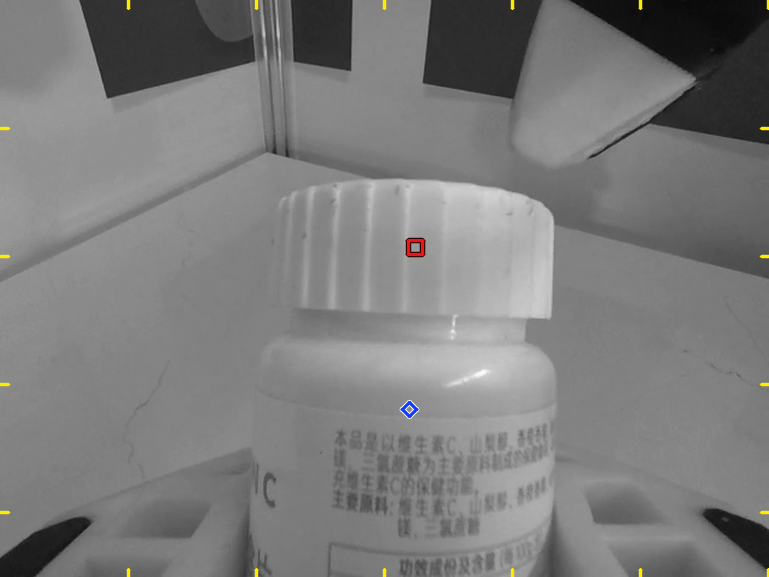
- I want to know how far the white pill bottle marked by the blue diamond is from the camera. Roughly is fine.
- 2 inches.
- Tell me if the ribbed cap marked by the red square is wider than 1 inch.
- No.
